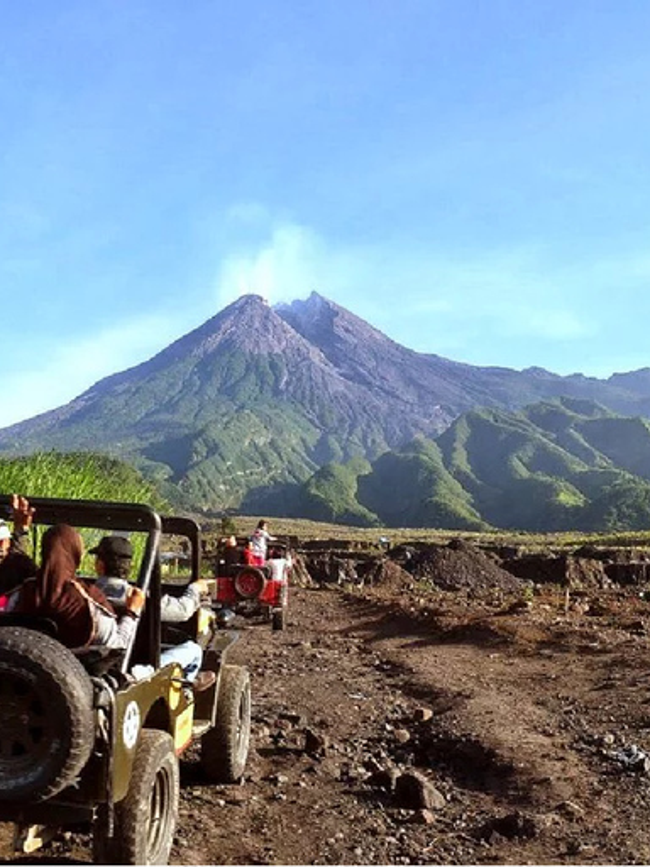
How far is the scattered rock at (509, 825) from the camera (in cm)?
563.3
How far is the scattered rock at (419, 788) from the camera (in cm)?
607.4
